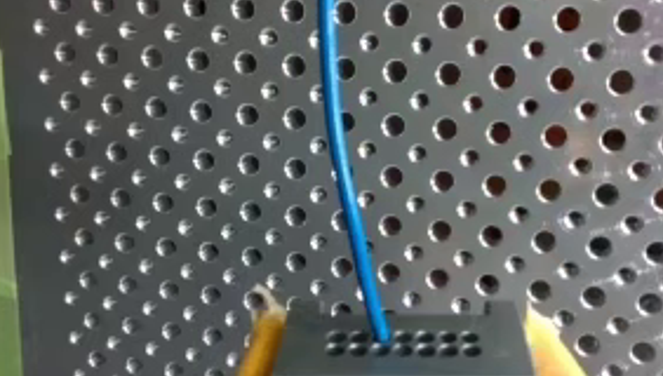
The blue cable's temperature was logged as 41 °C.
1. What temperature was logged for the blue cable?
41 °C
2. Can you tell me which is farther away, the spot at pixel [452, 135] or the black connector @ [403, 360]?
spot at pixel [452, 135]
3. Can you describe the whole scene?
A grey metal sheet covered in round holes fills most of the view. A blue cable comes down from the top edge and meets a dark piece with two rows of holes at the bottom. Yellowish-orange tips show on either side of that piece, and there is a strip of green at the left edge.
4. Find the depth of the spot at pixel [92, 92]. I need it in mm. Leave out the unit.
309
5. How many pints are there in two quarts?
Four pints
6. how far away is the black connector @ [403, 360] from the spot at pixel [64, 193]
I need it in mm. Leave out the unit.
255
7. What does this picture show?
A blue cable runs down to a dark part with rows of small holes, in front of a perforated metal sheet.
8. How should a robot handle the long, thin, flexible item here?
Grip it gently and avoid bending it sharply or yanking it.
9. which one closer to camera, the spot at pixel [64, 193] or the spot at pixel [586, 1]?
spot at pixel [586, 1]
